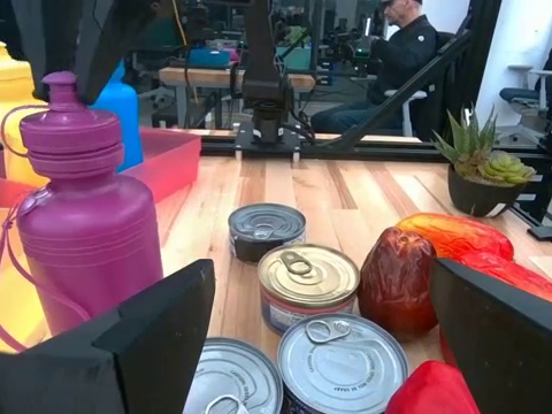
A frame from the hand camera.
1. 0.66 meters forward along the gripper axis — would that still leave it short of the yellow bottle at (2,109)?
no
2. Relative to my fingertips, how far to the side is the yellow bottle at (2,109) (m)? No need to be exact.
0.31 meters to the left.
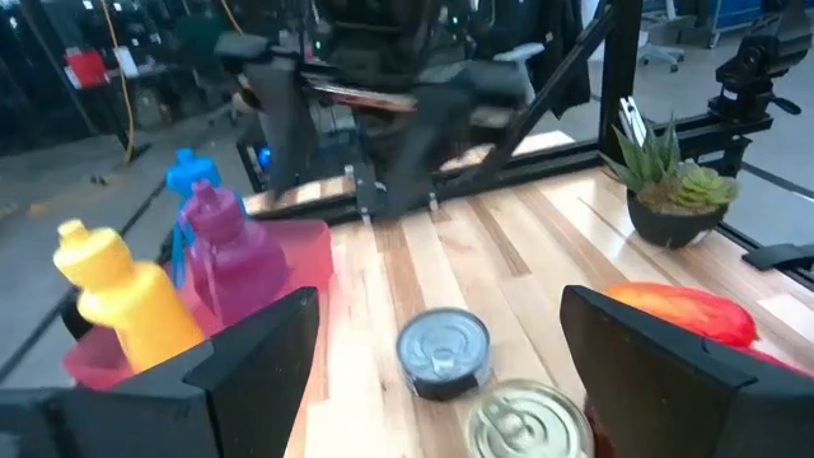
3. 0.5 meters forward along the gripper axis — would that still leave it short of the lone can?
no
